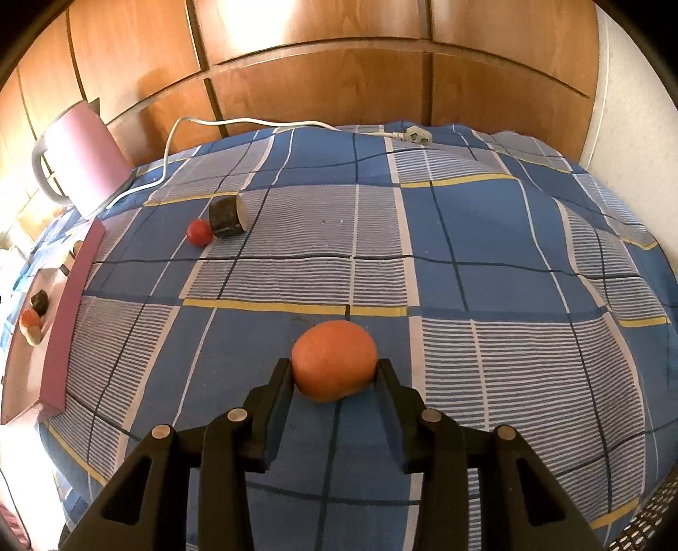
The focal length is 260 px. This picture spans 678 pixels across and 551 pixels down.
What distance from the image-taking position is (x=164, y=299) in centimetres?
18.1

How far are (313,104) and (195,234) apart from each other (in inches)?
12.99

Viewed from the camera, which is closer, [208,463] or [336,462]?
[208,463]

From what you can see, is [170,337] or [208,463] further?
[170,337]

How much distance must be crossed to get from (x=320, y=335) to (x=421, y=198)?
7.15 inches

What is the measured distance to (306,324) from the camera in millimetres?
156

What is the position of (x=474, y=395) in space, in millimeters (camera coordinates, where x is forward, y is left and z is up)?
(117, -75, -53)

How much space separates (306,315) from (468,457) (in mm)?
121

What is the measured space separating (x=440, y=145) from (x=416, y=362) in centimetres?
31.7

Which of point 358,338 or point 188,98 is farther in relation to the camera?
point 188,98

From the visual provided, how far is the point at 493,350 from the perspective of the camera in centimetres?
13.2

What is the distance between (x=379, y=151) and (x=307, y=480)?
0.985 ft

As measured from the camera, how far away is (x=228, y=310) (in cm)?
16.8

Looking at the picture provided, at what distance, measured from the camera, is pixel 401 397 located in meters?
0.086

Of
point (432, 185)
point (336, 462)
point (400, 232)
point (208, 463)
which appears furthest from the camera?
point (432, 185)

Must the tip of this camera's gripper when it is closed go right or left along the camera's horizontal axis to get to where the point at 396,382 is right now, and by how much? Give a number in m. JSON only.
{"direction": "right", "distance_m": 0.023}

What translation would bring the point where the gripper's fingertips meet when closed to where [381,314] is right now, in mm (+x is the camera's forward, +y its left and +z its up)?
(26, -28, 25)

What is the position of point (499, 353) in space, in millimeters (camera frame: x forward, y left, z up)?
(129, -99, -34)

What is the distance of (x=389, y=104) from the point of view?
0.349 meters

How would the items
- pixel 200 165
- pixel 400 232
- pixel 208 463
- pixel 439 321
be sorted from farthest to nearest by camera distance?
1. pixel 200 165
2. pixel 400 232
3. pixel 439 321
4. pixel 208 463

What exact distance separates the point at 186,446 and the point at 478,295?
0.179m

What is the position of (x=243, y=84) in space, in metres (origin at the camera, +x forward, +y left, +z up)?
(0.329, 0.161, 0.376)

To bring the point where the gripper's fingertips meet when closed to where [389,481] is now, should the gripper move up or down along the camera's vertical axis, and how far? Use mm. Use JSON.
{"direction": "down", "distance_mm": 48}

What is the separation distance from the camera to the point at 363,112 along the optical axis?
0.368 m

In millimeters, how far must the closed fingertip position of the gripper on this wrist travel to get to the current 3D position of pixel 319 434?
35

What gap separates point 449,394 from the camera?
0.392 feet

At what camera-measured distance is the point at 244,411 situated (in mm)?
76
